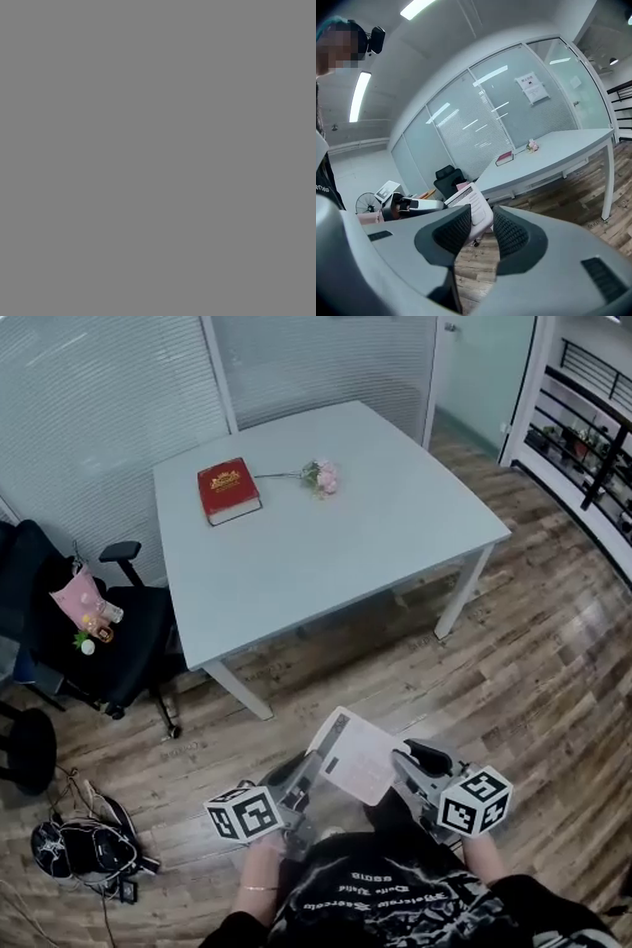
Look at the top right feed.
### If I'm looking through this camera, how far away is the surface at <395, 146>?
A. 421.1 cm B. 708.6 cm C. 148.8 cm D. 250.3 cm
D.

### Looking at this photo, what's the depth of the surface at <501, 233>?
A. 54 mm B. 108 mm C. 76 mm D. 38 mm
C.

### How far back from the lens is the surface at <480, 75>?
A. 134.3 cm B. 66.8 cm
A.

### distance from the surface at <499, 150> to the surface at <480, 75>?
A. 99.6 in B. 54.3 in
B.

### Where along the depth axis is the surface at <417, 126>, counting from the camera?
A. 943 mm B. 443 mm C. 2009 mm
C.

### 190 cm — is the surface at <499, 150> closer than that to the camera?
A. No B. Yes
B.

